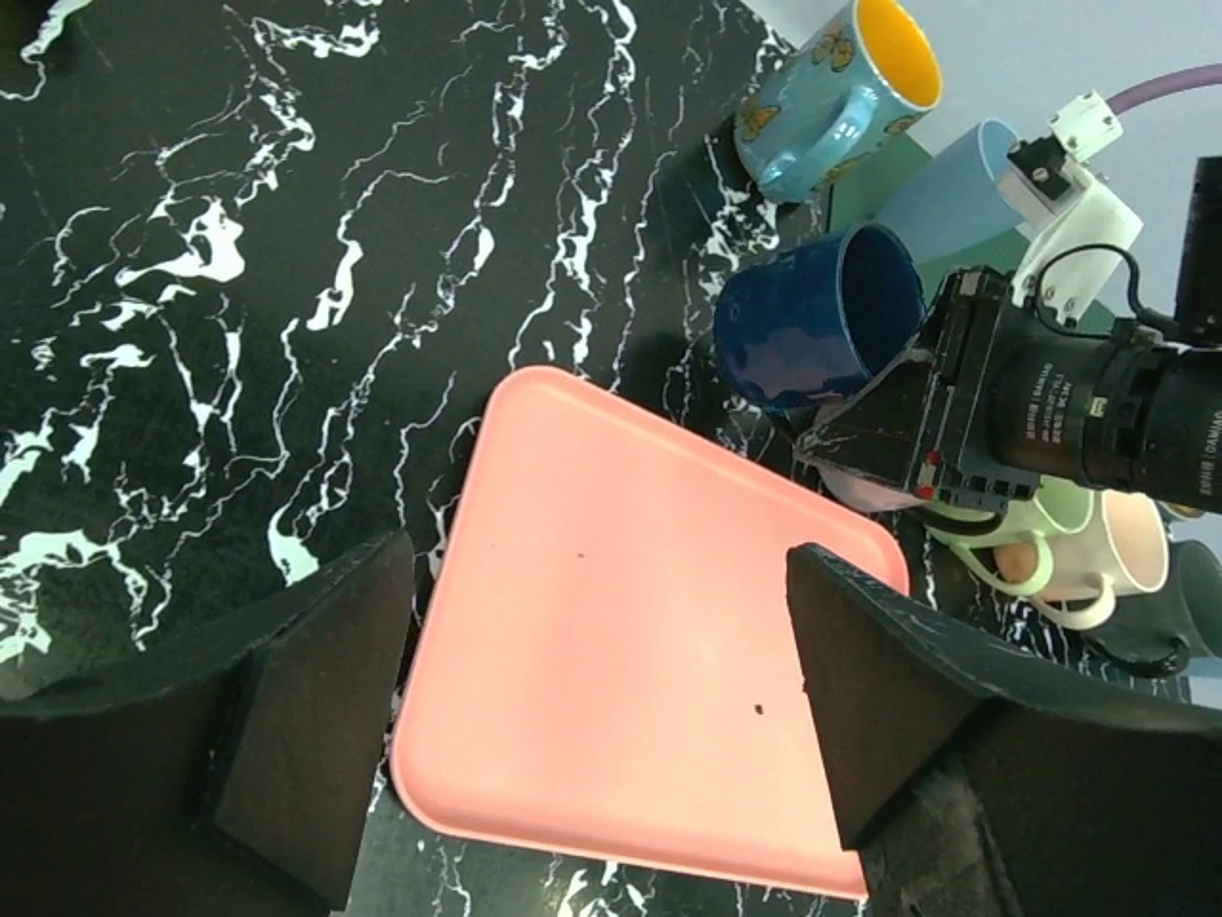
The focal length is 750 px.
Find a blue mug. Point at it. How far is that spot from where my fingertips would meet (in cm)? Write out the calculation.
Where the fingertips would meet: pixel (604, 562), depth: about 14.9 cm
Blue mug: pixel (808, 323), depth: about 35.9 cm
Forward = object depth - fingertip depth = 35.9 - 14.9 = 21.0 cm
Right of the fingertips: about 9.6 cm
Down from the fingertips: about -8.8 cm
Total distance = sqrt(forward^2 + right^2 + down^2) = sqrt(21.0^2 + 9.6^2 + (-8.8)^2) = 24.7 cm
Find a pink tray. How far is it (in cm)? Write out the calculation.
Pixel: (604, 705)
Edges: (622, 860), (689, 433)
Apparent size = sqrt((689 - 622)^2 + (860 - 433)^2) = 432 px
True size: about 21.9 cm
Distance = focal length * true size / apparent size = 750 * 21.9 / 432 = 38.0 cm
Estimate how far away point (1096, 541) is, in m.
0.502
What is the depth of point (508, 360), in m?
0.385
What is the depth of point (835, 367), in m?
0.361
